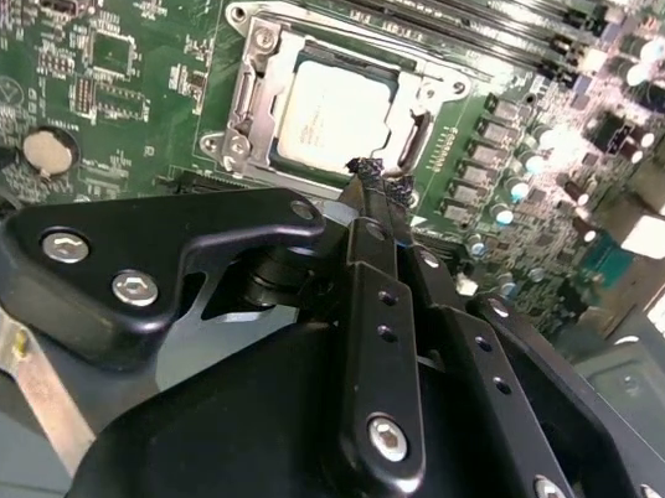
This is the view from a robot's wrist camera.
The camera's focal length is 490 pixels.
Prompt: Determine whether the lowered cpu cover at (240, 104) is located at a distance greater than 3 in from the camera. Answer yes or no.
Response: Yes

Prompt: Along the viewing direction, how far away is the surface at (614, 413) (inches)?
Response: That's 3.8 in.

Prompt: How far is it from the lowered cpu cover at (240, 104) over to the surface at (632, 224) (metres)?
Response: Approximately 0.176 m.

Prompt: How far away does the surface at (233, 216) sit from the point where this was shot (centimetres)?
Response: Approximately 9.8 cm.

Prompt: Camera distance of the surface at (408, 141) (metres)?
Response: The surface at (408, 141) sits about 0.212 m away.

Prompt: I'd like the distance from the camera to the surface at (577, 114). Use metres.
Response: About 0.211 m from the camera.

